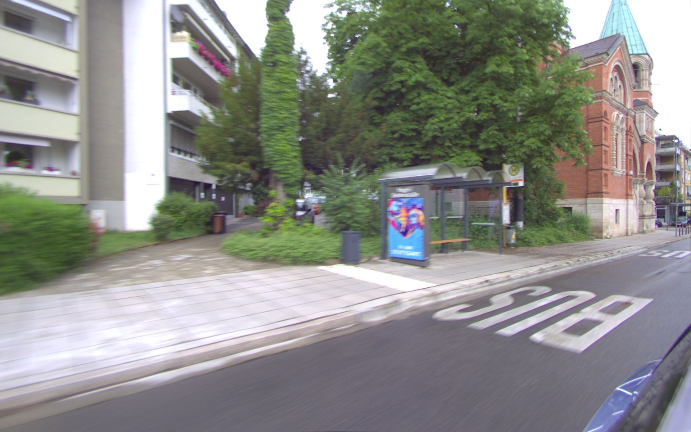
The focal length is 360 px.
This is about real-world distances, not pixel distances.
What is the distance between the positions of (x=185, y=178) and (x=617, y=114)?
28.2 meters

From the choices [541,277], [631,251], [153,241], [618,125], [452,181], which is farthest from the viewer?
[618,125]

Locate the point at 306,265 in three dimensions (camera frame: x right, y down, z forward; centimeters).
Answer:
(-86, 129, 888)

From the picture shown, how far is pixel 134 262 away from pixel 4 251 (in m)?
2.84

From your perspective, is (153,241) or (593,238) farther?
(593,238)

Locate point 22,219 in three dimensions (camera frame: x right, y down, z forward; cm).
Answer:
(-592, 14, 665)

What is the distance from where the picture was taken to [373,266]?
9.11m

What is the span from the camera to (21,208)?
22.2ft

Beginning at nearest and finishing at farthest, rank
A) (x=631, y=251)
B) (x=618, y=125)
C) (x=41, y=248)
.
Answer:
(x=41, y=248) < (x=631, y=251) < (x=618, y=125)

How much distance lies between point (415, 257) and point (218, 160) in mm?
7748

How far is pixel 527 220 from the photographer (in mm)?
19540

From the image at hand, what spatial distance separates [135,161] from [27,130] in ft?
14.8

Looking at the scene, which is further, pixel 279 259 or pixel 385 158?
pixel 385 158

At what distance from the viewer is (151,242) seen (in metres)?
12.9

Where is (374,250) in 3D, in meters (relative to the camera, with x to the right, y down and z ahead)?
(1.01, 1.13, 10.90)

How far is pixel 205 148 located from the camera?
13363 mm

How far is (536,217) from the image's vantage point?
1967cm

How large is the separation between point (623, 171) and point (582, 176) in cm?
436

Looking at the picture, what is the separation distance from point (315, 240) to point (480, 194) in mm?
22544

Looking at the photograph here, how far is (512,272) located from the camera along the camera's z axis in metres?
8.78

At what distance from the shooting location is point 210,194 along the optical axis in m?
24.4

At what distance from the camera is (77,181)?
1617 cm

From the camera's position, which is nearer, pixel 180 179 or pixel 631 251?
pixel 631 251
